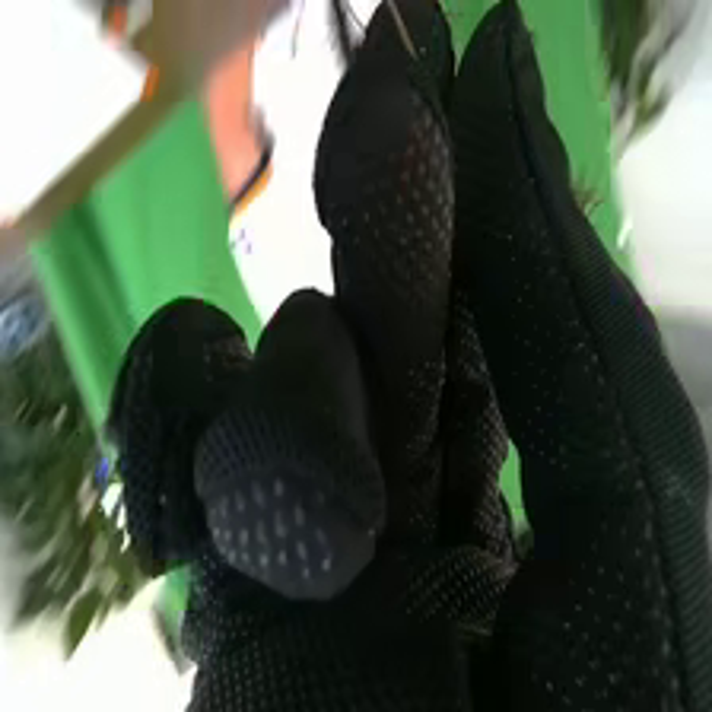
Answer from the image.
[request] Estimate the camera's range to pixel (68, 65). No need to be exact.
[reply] 242 mm
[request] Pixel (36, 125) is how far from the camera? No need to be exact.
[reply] 268 mm
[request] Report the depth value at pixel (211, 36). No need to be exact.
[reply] 325 mm
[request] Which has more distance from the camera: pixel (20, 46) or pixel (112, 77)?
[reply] Pixel (112, 77)
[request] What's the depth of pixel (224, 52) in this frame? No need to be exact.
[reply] 359 mm
